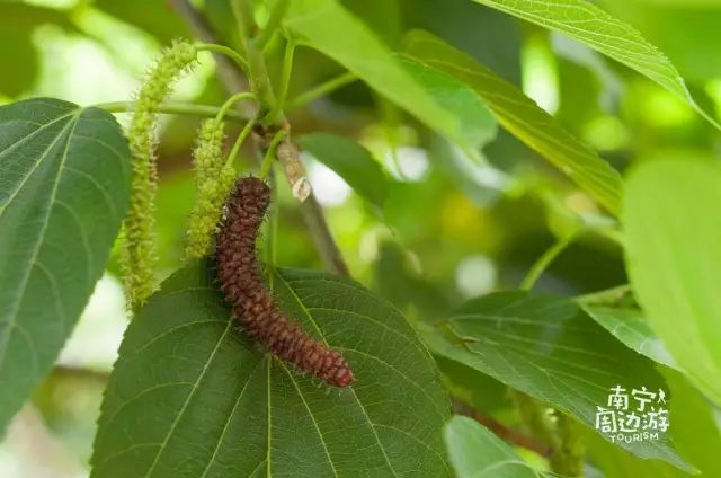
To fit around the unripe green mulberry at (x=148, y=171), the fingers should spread 8 mm.
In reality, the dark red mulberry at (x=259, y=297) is 13 mm wide.
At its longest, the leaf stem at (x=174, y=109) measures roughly 54 mm.
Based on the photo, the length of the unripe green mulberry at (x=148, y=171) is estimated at 84 mm.
